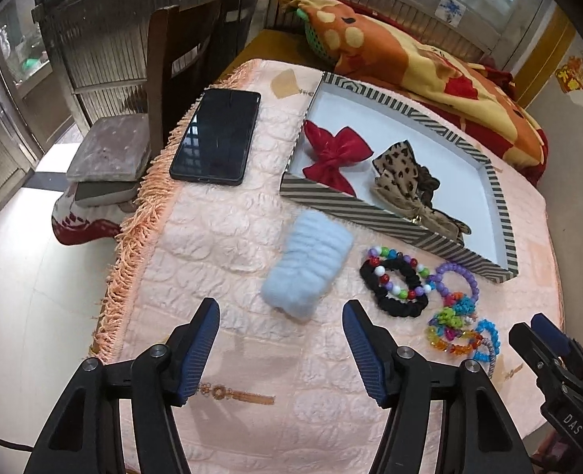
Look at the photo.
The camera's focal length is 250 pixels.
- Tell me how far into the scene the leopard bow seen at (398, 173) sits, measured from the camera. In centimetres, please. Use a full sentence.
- Along the camera's viewing axis, the leopard bow seen at (398, 173) is 23.1 centimeters out.
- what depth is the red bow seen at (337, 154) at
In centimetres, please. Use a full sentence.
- As far as I can tell, the red bow seen at (337, 154) is 24.1 centimeters from the camera.
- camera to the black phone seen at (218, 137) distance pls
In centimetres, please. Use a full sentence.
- Measured from the camera, the black phone seen at (218, 137) is 24.0 centimeters away.
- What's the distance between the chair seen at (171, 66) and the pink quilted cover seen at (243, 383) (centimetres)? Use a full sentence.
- The chair seen at (171, 66) and the pink quilted cover seen at (243, 383) sit about 42.3 centimeters from each other.
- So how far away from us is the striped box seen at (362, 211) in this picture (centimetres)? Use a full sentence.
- Seen from the camera, the striped box seen at (362, 211) lies at a depth of 21.2 centimeters.
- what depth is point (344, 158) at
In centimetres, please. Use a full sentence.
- The distance between the lens and point (344, 158) is 24.5 centimeters.
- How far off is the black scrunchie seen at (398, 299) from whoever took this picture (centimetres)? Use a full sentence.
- The z-distance from the camera to the black scrunchie seen at (398, 299) is 20.9 centimeters.
